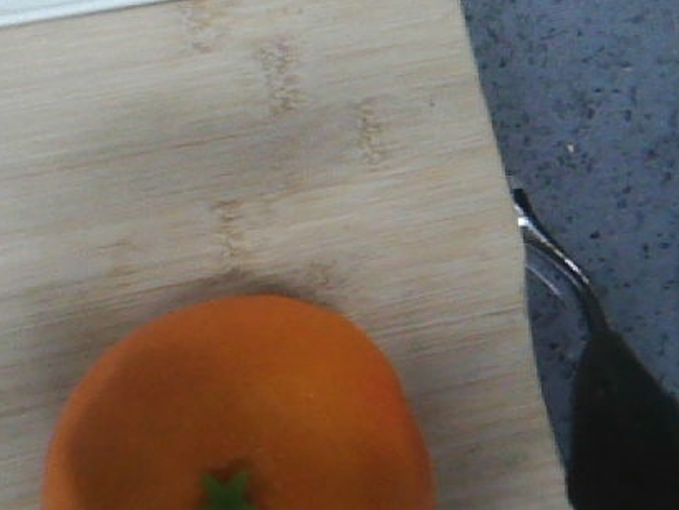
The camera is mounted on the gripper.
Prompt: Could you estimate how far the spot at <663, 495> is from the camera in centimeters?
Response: 8.4

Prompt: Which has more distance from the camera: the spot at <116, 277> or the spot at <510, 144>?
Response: spot at <510, 144>

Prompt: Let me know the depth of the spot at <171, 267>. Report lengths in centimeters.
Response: 19.5

